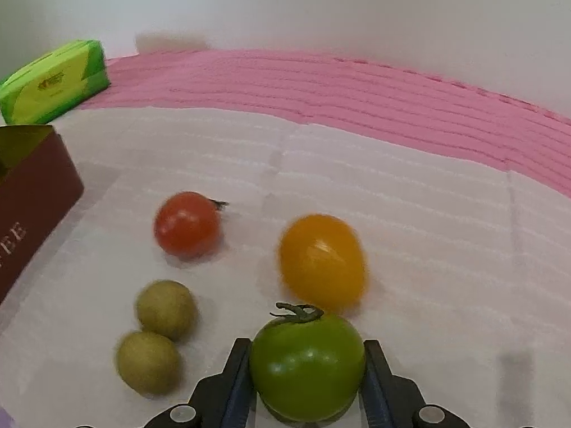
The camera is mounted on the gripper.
The green tomato near (308, 358) measures 3.5 centimeters across.
Of the orange fruit near (320, 254) and the green tomato near (308, 358), nearest the camera position is the green tomato.
The distance from the camera to the red tomato near (186, 224) comes out to 14.5 centimeters.
